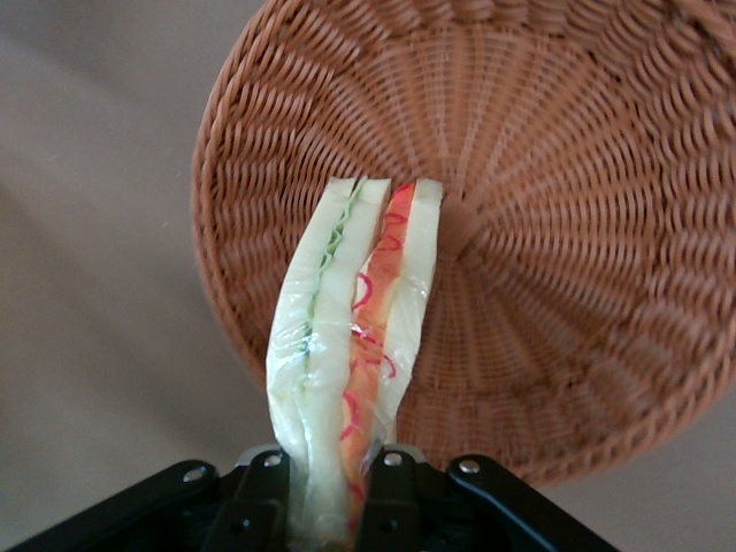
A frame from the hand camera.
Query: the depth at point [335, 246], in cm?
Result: 16.2 cm
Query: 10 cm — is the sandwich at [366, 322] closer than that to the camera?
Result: no
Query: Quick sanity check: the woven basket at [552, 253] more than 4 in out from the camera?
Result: yes
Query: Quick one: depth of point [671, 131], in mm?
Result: 215 mm
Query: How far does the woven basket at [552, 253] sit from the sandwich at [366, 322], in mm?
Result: 152 mm
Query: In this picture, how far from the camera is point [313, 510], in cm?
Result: 11.6 cm
